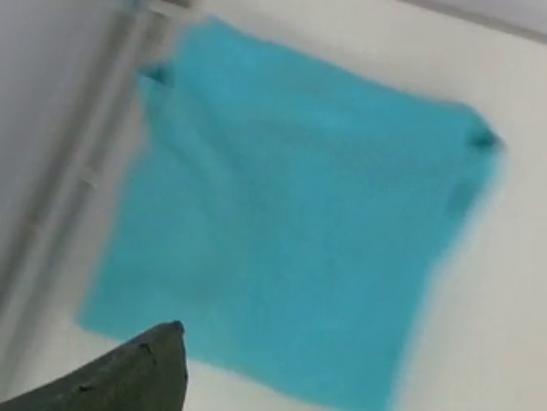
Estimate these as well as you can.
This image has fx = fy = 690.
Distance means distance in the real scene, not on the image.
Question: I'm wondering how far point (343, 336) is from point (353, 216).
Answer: 7.4 centimetres.

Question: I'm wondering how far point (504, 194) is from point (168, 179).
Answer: 21.7 centimetres.

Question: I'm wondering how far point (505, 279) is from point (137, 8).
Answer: 33.1 centimetres.

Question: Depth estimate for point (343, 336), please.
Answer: 40.9 centimetres.

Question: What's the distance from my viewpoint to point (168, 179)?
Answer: 45.3 centimetres.

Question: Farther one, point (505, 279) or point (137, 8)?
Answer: Point (137, 8).

